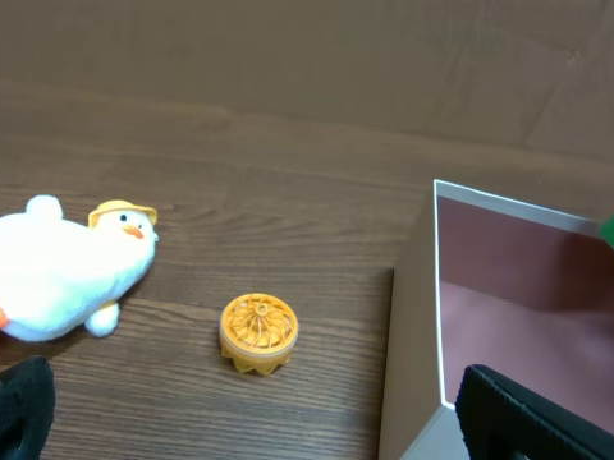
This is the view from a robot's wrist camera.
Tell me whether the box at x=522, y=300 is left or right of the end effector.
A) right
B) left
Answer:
A)
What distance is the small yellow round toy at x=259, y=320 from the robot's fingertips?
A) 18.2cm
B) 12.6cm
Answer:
A)
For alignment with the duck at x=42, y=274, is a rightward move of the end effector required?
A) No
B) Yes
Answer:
A)
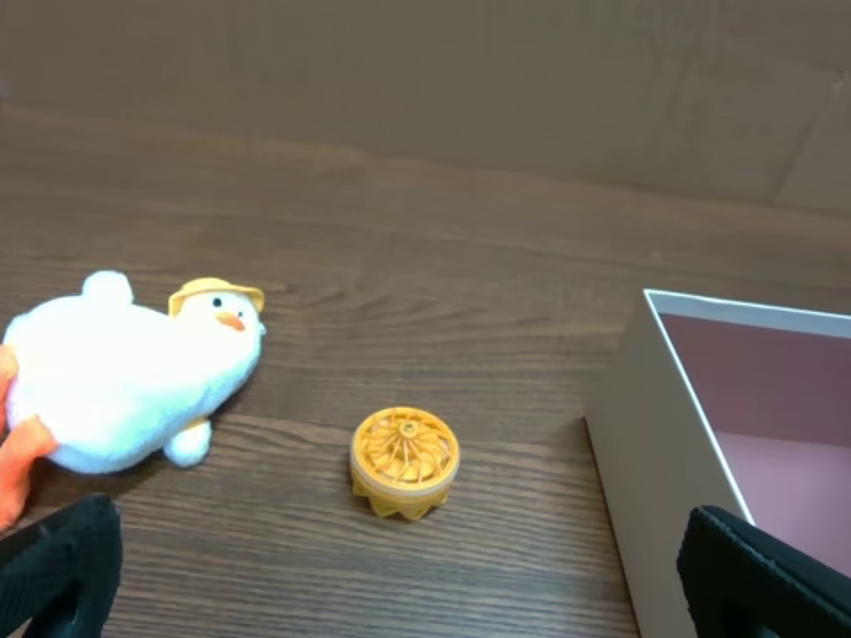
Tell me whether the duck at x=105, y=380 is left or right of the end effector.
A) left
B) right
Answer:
A)
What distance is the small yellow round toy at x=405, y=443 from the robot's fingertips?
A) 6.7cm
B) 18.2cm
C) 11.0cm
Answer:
B)
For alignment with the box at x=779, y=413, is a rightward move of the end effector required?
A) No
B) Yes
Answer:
B)
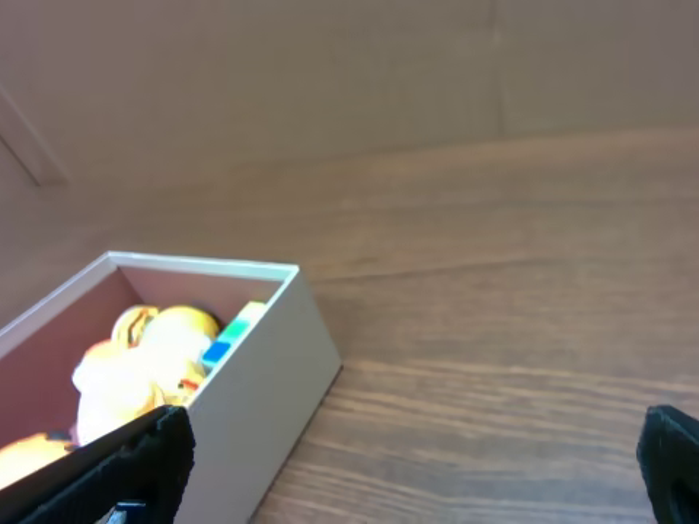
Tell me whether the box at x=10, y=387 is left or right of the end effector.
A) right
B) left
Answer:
B)
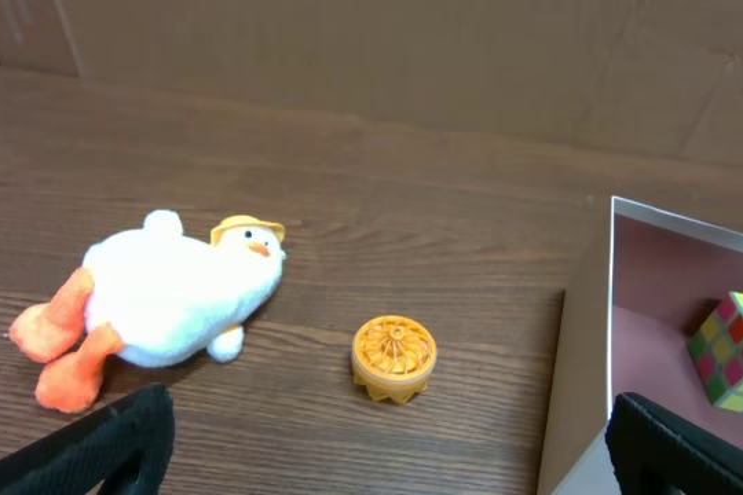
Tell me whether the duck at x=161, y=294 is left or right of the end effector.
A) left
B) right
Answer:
A)
